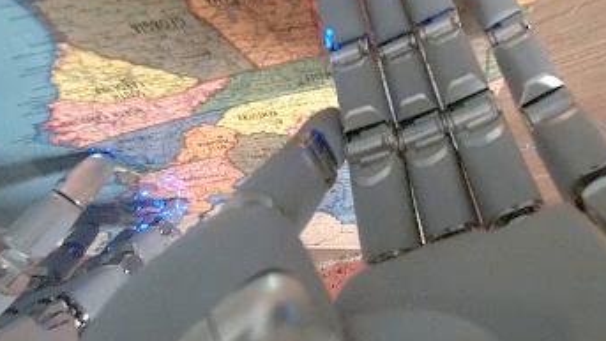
[request] What is the distance between the camera and the surface at (x=218, y=186)? Use millimetres. A rough figure will do. Format: JSON
[reply] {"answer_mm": 314}
[request] does the surface at (x=75, y=288) exceed 200mm in distance from the camera
Format: JSON
[reply] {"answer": true}
[request] Give the 3D distance separating the surface at (x=241, y=20) and the surface at (x=75, y=288). Use millimetres. A rough figure will do. Format: JSON
[reply] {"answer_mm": 179}
[request] I'd like the distance from the camera to the surface at (x=241, y=20). Use millimetres. A rough figure will do. Format: JSON
[reply] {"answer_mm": 161}
[request] What's the range from the camera to the surface at (x=488, y=11)? Use millimetres. A rough figure will do. Format: JSON
[reply] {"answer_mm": 108}
[request] Tell me the depth offset from the surface at (x=576, y=244) to the surface at (x=122, y=219). Use millimetres. A rough figure will do. Format: JSON
[reply] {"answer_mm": 301}
